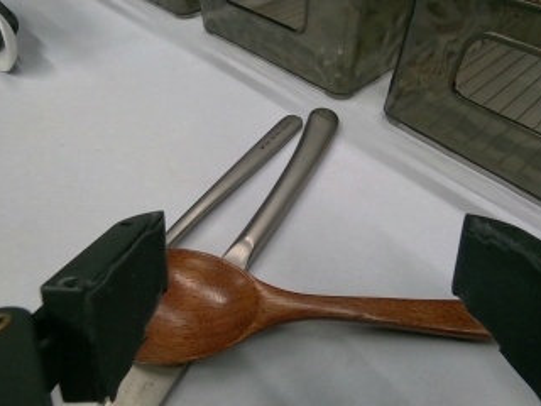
**Question:** Which of the two, the surface at (x=10, y=266) or the wooden spoon at (x=254, y=305), is further from the camera?
(A) the wooden spoon at (x=254, y=305)
(B) the surface at (x=10, y=266)
**Answer:** B

**Question:** How far from the camera would you say the surface at (x=210, y=332) is?
(A) 7.0 cm
(B) 12.0 cm
**Answer:** B

**Question:** What is the depth value of the surface at (x=501, y=65)?
(A) 7.3 cm
(B) 13.5 cm
(C) 25.0 cm
**Answer:** C

